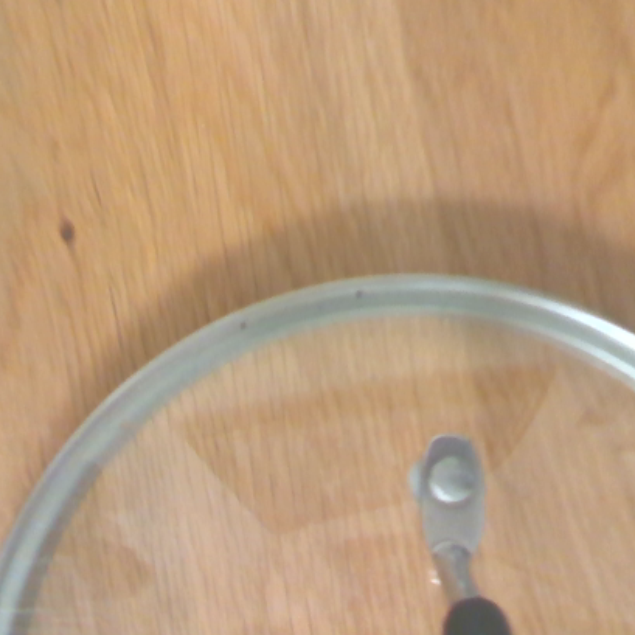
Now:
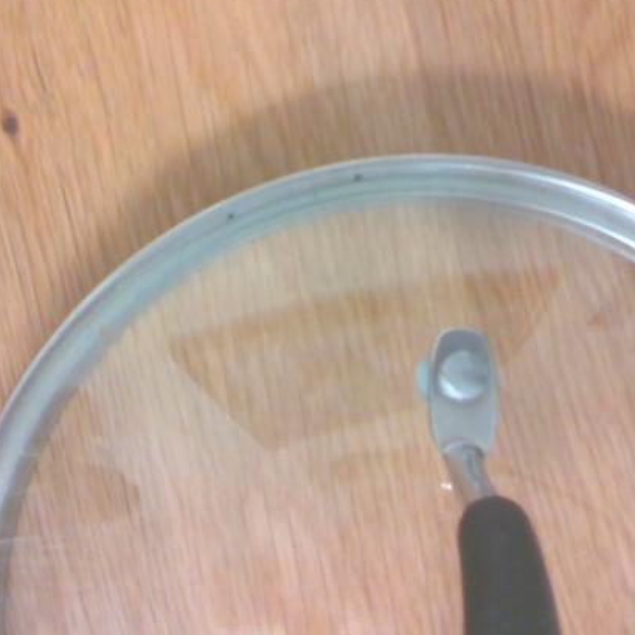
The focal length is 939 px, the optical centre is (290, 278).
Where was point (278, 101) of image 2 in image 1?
[307, 217]
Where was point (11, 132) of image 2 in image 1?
[68, 239]
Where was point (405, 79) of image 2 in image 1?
[421, 202]
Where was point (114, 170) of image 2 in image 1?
[156, 274]
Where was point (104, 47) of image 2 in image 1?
[154, 167]
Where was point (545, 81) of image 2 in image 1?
[547, 207]
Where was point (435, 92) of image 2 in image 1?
[447, 214]
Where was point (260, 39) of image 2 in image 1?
[291, 163]
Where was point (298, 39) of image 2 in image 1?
[326, 164]
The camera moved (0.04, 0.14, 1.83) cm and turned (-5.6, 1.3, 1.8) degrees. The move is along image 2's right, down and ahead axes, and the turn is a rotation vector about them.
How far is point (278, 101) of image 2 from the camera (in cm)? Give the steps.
Same point in image 1: (307, 217)
Lens distortion: small
Without the rotation = (307, 217) rotated by (5.6, -1.3, -1.8) degrees = (282, 124)
Disparity in y = 124 - 101 = 23 px
Pixels from centre = 124 - 278 = -154 px
Depth = (focal length * move down - pixels from centre * move ahead) / disparity = (939 * 0.14 - (-154) * 1.83) / 23 = (131.46 - (-281.82)) / 23 = 413.28 / 23 = 18.0 cm
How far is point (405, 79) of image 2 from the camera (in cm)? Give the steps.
Same point in image 1: (421, 202)
Lens distortion: small
Without the rotation = (421, 202) rotated by (5.6, -1.3, -1.8) degrees = (397, 105)
Disparity in y = 105 - 79 = 26 px
Pixels from centre = 105 - 278 = -173 px
Depth = (focal length * move down - pixels from centre * move ahead) / disparity = (939 * 0.14 - (-173) * 1.83) / 26 = (131.46 - (-316.59)) / 26 = 448.05 / 26 = 17.2 cm
